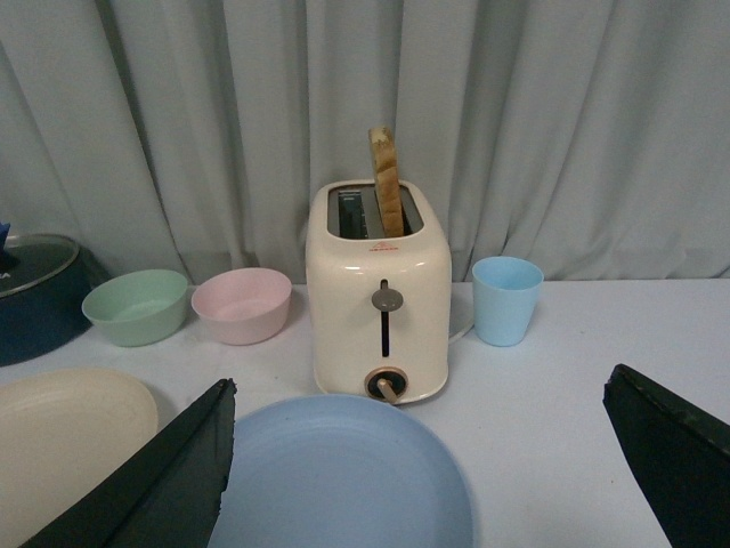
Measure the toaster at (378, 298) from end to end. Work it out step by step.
True size ≈ 18.2 cm
Edge pixels: (378, 212), (378, 399)
Size in pixels = 399 − 212 = 187 px
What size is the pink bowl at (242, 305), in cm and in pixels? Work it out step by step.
True size ≈ 11.1 cm
Edge pixels: (192, 306), (288, 306)
Size in pixels = 288 − 192 = 96 px
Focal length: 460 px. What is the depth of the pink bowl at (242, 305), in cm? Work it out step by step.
Depth = focal length × true size / size in pixels = 460 × 11.1 / 96 = 53.2 cm
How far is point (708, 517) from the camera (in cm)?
7.2
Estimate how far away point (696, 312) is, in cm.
57.3
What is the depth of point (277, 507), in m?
0.35
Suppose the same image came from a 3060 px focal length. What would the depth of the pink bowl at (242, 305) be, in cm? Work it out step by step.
Depth = focal length × true size / size in pixels = 3060 × 11.1 / 96 = 353.8 cm
